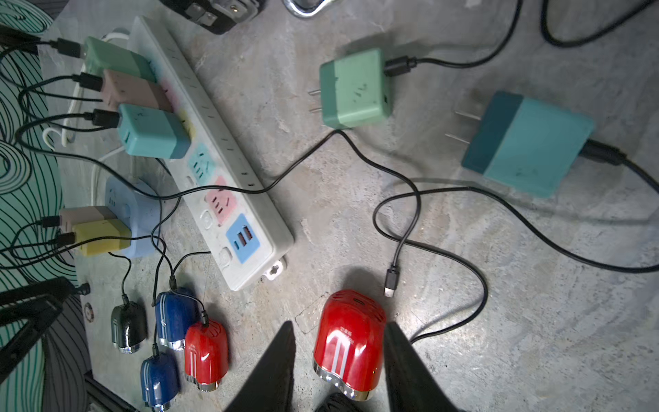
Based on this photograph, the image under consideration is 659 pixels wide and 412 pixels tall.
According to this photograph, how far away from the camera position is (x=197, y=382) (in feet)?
0.882

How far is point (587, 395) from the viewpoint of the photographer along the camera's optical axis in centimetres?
13.8

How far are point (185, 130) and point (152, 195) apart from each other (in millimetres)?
120

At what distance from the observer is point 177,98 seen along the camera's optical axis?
240 mm

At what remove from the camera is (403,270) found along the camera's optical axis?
0.180 meters

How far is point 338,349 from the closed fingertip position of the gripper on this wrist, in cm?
9.5

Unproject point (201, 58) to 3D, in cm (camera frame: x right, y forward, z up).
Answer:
(-15.1, 26.2, 15.3)

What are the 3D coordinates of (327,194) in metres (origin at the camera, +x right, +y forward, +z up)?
(-0.006, 0.204, 0.008)

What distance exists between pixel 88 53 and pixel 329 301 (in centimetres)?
31.0

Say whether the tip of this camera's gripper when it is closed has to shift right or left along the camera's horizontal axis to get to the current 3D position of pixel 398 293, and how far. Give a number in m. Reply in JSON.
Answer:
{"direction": "right", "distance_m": 0.050}

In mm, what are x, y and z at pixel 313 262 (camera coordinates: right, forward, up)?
(-20, 217, -51)

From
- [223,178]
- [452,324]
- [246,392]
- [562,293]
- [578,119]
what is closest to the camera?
[246,392]

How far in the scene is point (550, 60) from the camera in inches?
5.20

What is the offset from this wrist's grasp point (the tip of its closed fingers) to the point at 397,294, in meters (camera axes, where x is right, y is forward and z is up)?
(0.049, 0.089, -0.017)

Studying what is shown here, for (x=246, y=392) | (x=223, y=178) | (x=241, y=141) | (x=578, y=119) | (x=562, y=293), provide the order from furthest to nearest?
(x=241, y=141) → (x=223, y=178) → (x=562, y=293) → (x=578, y=119) → (x=246, y=392)

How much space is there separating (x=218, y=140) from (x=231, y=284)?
13.2 centimetres

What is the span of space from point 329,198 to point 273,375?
0.145 m

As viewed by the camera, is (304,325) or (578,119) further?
(304,325)

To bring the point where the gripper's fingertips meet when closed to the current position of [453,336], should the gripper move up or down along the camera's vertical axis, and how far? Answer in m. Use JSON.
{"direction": "down", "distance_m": 0.039}

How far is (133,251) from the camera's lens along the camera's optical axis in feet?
1.057

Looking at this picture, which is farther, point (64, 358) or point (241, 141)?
point (64, 358)

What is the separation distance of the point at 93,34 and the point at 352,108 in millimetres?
502

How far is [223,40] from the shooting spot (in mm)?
244

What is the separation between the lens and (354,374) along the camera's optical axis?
172mm

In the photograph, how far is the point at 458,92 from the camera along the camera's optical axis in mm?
153

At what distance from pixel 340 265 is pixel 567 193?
15.7cm
